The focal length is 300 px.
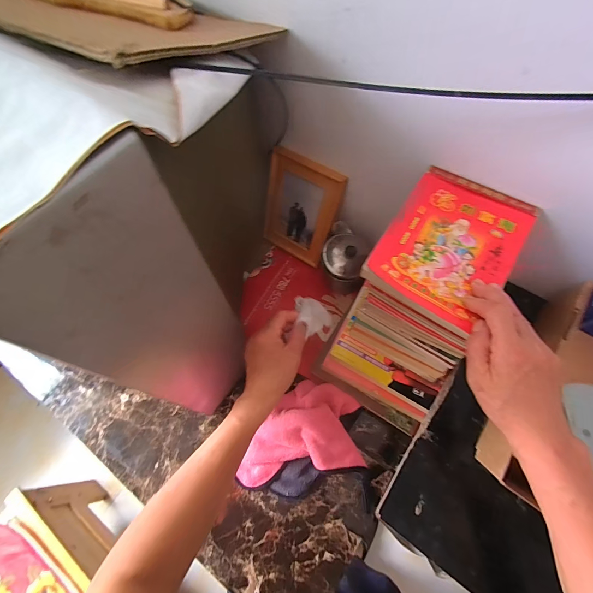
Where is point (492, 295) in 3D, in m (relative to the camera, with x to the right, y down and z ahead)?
(0.205, -0.001, 0.318)

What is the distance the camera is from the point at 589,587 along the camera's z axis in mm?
236

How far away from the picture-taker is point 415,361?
44.3 cm

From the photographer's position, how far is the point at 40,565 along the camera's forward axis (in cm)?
78.3

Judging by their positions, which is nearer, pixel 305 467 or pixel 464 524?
pixel 464 524

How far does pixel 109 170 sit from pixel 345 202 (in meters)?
0.472

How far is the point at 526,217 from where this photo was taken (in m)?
0.367

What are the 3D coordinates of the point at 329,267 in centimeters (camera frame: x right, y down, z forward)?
(6.0, -5.2, 55.5)

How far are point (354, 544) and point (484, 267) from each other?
1.390 ft

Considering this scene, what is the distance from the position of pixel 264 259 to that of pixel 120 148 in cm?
49.4

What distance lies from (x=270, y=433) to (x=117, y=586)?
246mm

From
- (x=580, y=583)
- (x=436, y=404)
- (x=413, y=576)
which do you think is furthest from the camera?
(x=413, y=576)

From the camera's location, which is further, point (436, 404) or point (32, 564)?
point (32, 564)

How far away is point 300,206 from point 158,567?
54.6 cm

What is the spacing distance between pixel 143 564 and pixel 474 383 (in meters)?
0.354

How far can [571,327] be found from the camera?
375mm

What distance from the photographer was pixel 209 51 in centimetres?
31.3

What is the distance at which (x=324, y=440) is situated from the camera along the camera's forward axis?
45.6cm

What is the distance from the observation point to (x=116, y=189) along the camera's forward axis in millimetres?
174

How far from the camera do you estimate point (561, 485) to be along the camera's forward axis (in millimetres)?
251

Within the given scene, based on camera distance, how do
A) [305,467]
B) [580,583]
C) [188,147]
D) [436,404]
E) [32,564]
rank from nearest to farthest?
[580,583]
[188,147]
[436,404]
[305,467]
[32,564]

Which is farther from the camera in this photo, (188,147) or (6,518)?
(6,518)

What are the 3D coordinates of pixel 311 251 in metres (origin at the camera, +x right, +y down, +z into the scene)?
(0.031, -0.092, 0.630)
